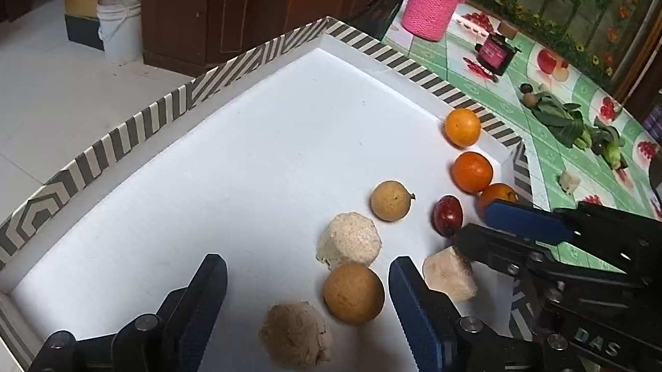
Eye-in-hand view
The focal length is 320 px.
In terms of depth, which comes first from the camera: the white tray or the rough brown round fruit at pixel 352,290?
The rough brown round fruit.
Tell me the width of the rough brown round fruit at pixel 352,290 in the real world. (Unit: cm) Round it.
3cm.
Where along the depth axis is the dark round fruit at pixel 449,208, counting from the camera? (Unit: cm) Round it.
18cm.
